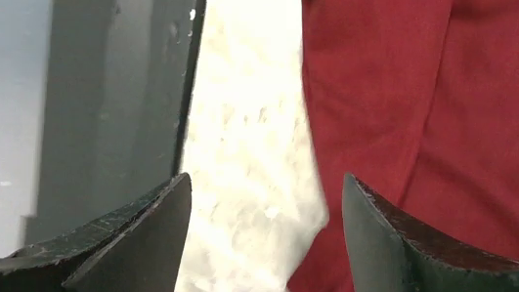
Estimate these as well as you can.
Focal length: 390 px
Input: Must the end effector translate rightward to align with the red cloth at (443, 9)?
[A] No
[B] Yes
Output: [B]
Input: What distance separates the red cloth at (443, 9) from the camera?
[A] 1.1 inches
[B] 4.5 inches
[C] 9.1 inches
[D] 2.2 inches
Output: [C]
